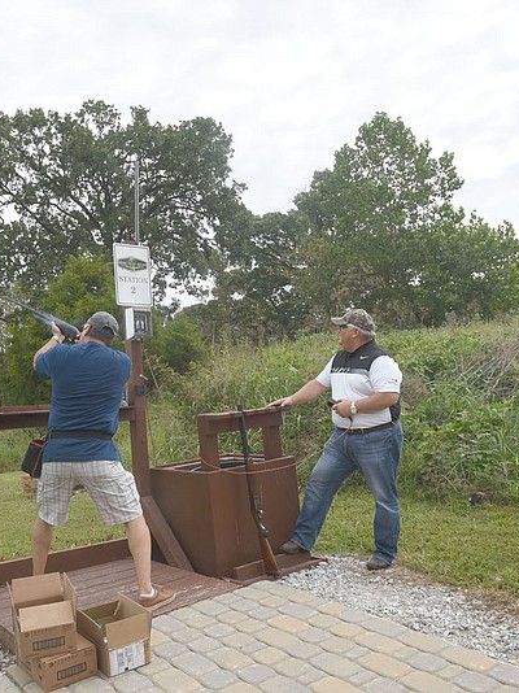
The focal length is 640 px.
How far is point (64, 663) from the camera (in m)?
3.10
